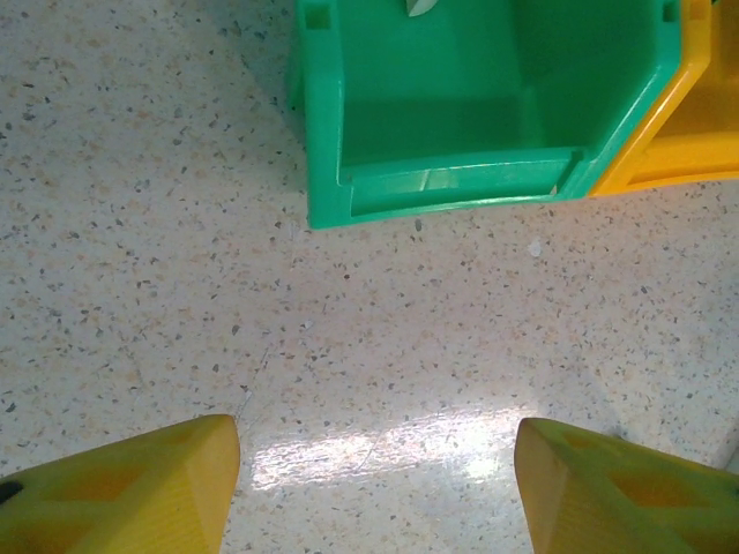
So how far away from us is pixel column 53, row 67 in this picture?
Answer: 0.170 metres
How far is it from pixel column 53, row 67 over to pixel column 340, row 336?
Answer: 0.156 metres
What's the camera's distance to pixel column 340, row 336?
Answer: 0.207 metres
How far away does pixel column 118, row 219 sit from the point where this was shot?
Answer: 0.181 metres
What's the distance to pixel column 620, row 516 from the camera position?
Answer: 0.056 metres
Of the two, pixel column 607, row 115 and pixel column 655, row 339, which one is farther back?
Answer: pixel column 655, row 339
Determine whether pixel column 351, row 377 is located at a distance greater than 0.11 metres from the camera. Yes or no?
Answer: yes
